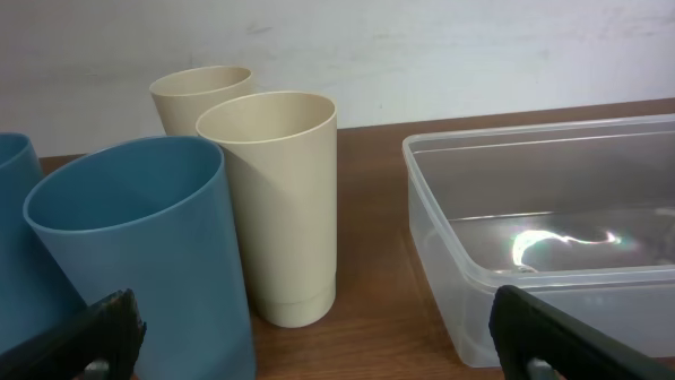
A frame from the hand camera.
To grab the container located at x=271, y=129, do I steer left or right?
left

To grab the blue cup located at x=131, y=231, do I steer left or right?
left

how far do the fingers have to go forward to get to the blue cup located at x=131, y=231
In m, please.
0.061 meters

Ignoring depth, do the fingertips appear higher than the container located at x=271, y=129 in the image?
no

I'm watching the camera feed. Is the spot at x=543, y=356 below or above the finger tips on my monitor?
below

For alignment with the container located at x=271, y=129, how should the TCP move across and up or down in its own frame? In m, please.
left by 0.038 meters, down by 0.022 meters

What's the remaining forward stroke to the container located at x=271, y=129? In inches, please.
8.1 inches

